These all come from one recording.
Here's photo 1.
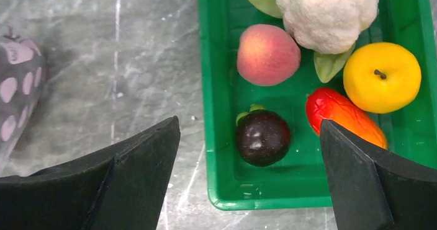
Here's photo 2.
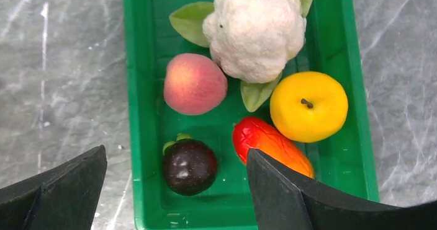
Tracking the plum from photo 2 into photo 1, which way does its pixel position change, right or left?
right

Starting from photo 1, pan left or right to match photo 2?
right

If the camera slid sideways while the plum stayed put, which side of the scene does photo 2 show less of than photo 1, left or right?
left

